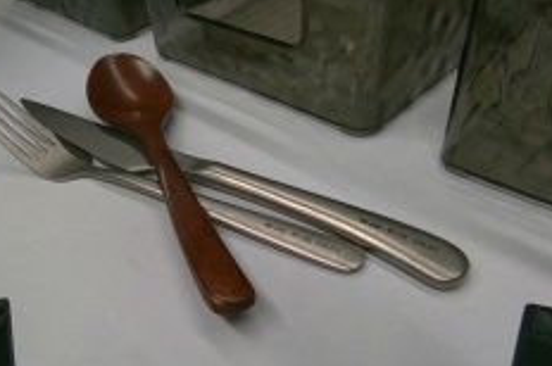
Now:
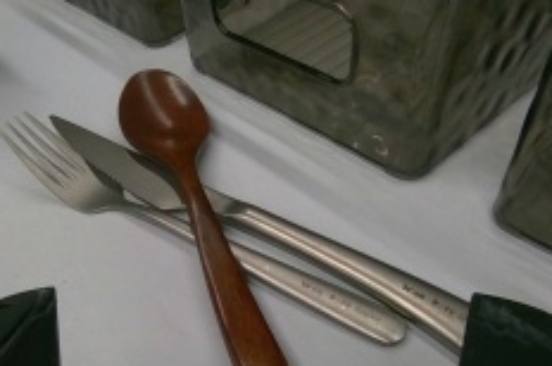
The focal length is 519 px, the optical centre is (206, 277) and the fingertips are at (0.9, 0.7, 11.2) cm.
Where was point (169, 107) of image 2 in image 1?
[134, 83]
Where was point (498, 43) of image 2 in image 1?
[434, 6]
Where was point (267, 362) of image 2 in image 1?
[232, 285]
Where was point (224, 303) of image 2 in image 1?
[191, 240]
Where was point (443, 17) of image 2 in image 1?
out of view
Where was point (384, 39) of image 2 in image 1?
[332, 4]
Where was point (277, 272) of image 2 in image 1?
[241, 217]
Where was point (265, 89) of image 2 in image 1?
[227, 67]
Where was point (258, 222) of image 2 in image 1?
[222, 176]
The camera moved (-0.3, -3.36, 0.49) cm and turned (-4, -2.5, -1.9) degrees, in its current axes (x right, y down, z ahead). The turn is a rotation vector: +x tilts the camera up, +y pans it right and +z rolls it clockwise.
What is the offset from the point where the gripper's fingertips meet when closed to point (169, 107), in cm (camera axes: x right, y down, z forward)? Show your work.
Same point in image 1: (134, 83)
Lens distortion: small
Corrected for the turn = (134, 83) rotated by (4, 2.5, 1.9) degrees = (162, 40)
Disparity in y = 40 - 107 = -67 px
Pixels from centre = 40 - 277 = -237 px
Depth = (focal length * move down - pixels from centre * move ahead) / disparity = (519 * (-3.36) - (-237) * 0.49) / (-67) = (-1743.84 - (-116.13)) / (-67) = -1627.71 / (-67) = 24.3 cm
Right of the camera = (x - centre x) * depth / focal length = (169 - 206) * 24.3 / 519 = -1.7 cm
Down from the camera = (y - centre y) * depth / focal length = (107 - 277) * 24.3 / 519 = -8.0 cm
Offset = (right, down, depth) - fingertips = (-1.7, -8.0, 24.3) - (0.9, 0.7, 11.2) = (-2.6, -8.7, 13.1) cm
Would the fingertips close on that exact spot? no
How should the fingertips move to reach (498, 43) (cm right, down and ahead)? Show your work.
Same point in image 1: (434, 6)
Lens distortion: small
Corrected for the turn = (434, 6) rotated by (4, 2.5, 1.9) degrees = (482, -40)
Disparity in y = -40 - 43 = -83 px
Pixels from centre = -40 - 277 = -317 px
Depth = (focal length * move down - pixels from centre * move ahead) / disparity = (519 * (-3.36) - (-317) * 0.49) / (-83) = (-1743.84 - (-155.33)) / (-83) = -1588.51 / (-83) = 19.1 cm
Right of the camera ~ 10.9 cm
Down from the camera ~ -8.7 cm
Offset = (right, down, depth) - fingertips = (10.9, -8.7, 19.1) - (0.9, 0.7, 11.2) = (10.0, -9.4, 7.9) cm
Would the fingertips close on that exact spot? no
